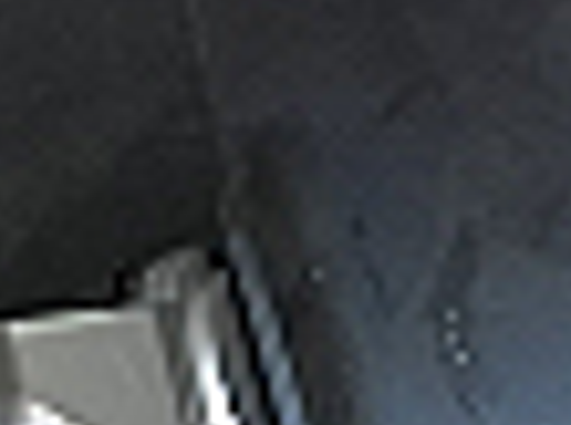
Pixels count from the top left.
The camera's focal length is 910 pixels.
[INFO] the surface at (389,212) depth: 405 mm.
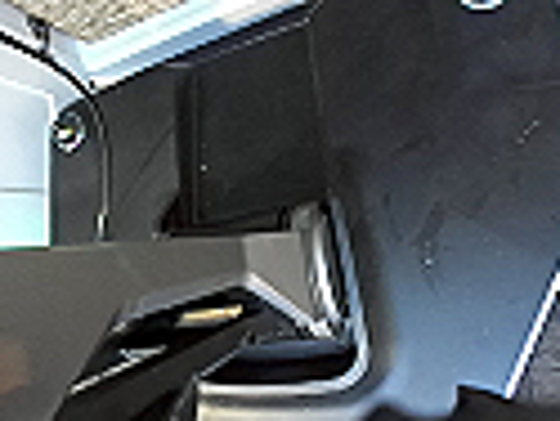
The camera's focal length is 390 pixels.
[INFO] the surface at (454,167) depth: 375 mm.
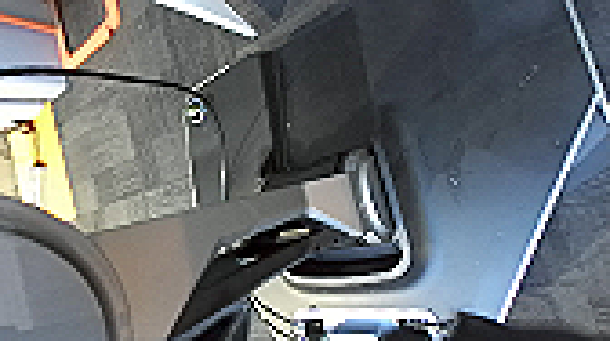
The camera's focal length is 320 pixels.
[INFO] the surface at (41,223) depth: 122 mm.
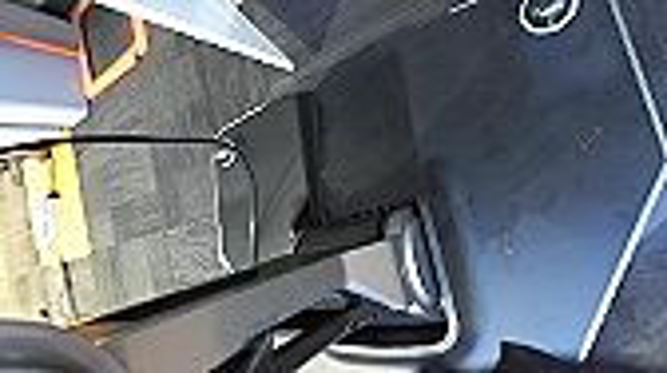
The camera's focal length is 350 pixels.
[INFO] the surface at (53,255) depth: 1746 mm.
